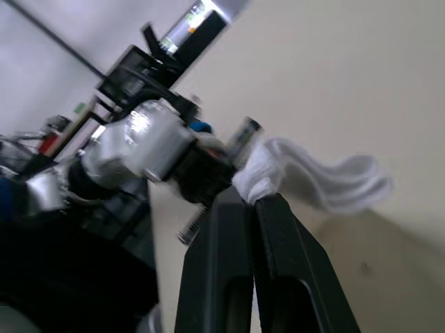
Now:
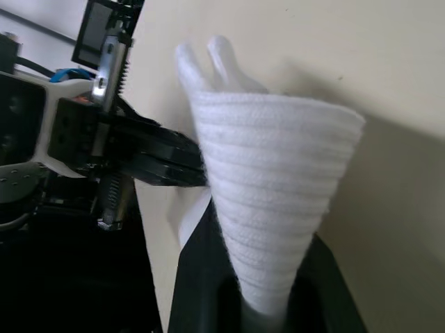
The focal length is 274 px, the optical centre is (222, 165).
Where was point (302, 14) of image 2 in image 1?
[282, 118]
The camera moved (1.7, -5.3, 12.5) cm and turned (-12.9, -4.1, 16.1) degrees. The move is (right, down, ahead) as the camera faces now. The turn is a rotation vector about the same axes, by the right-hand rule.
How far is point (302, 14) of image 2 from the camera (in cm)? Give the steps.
Match in image 1: (282, 118)
Lens distortion: small
Corrected for the turn = (282, 118) rotated by (12.9, 4.1, -16.1) degrees = (282, 30)
Disparity in x = 282 - 302 = -20 px
Pixels from centre = 282 - 222 = 60 px
Depth = (focal length * move right - pixels from centre * move ahead) / disparity = (274 * 1.7 - 60 * 12.5) / (-20) = (465.8 - 750) / (-20) = -284.2 / (-20) = 14.2 cm
